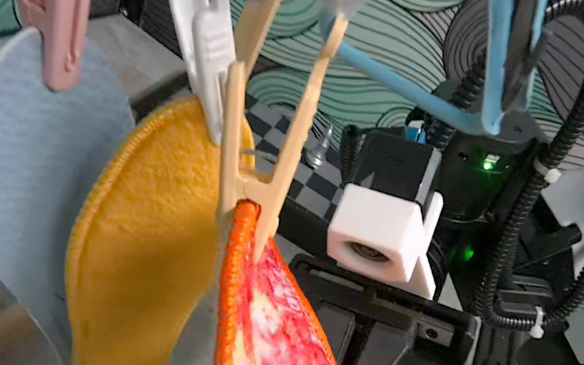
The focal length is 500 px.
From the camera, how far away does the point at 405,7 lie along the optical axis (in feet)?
2.437

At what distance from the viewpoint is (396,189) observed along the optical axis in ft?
0.640

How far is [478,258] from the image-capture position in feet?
1.011

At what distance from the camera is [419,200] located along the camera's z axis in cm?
19.3

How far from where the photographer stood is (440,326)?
0.239 meters

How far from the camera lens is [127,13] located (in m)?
0.910

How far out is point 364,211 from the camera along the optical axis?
0.193 metres

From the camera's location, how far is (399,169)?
0.199 metres

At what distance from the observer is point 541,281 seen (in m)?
0.319
